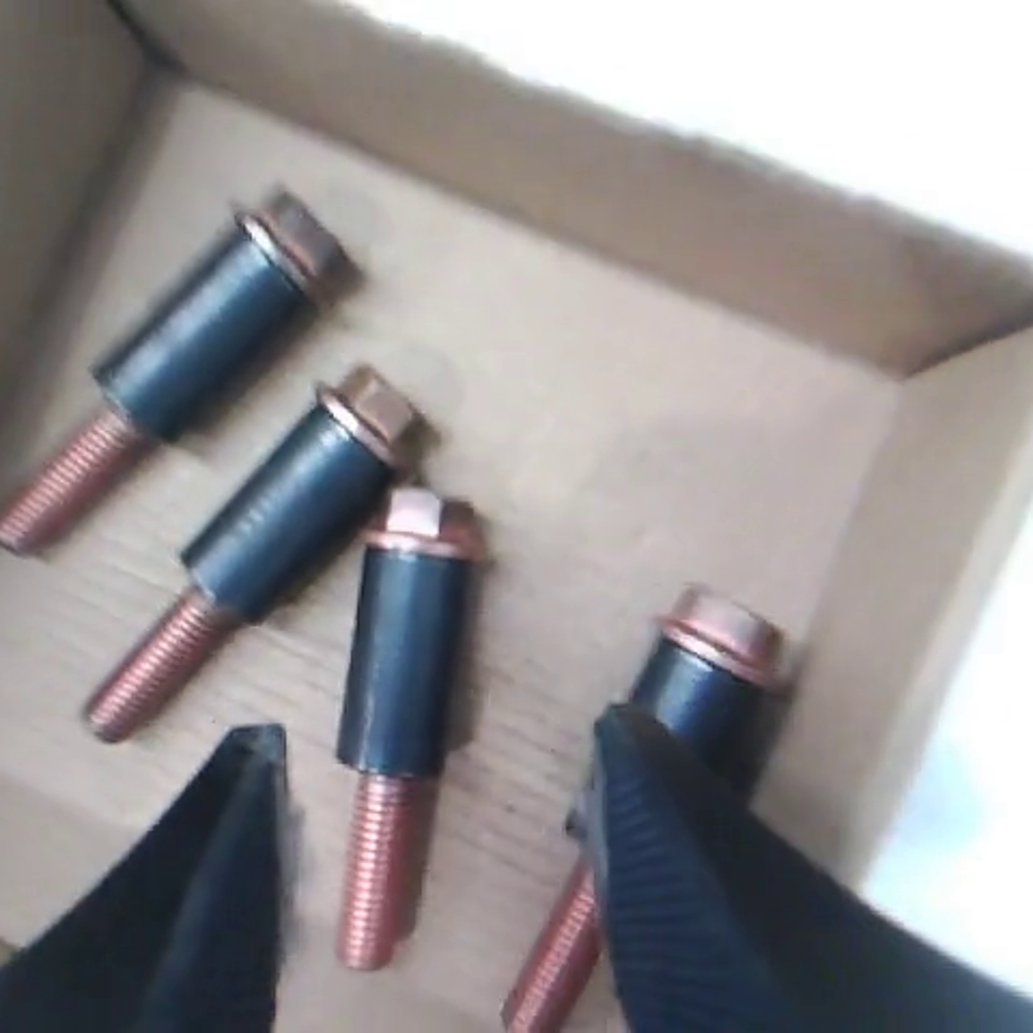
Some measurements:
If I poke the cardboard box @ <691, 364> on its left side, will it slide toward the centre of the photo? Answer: No.
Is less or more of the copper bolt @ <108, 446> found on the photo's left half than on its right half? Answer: More.
